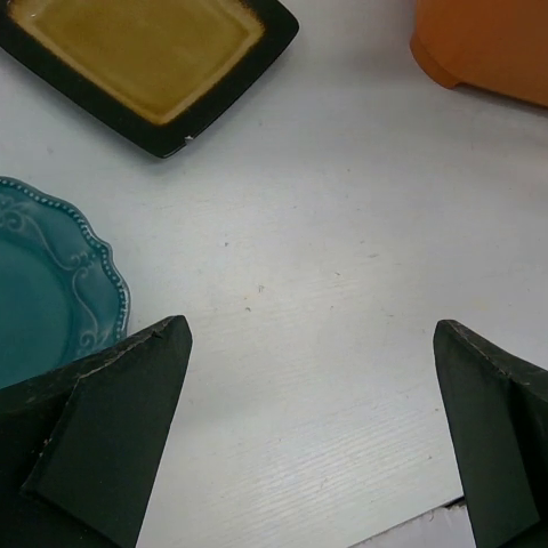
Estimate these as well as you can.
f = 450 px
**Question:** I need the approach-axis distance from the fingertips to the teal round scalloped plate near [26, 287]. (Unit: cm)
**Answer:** ~10 centimetres

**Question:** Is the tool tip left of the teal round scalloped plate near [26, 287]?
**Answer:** no

